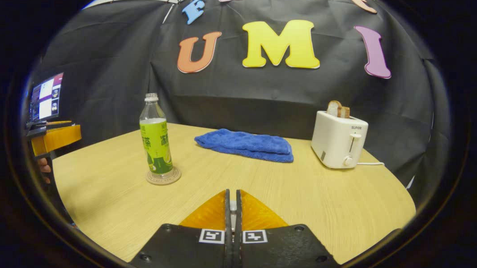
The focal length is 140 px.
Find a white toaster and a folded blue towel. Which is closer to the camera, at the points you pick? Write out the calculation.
White toaster: pixel (339, 139), depth ≈ 31.2 cm
Folded blue towel: pixel (245, 143), depth ≈ 50.1 cm
Depths: 31.2 < 50.1
Closer to the camera: white toaster
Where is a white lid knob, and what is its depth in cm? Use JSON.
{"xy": [232, 206], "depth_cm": 11.0}
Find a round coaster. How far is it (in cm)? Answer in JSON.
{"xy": [164, 181], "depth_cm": 27.6}
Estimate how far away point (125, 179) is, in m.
0.251
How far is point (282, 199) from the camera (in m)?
0.246
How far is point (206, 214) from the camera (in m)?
0.094
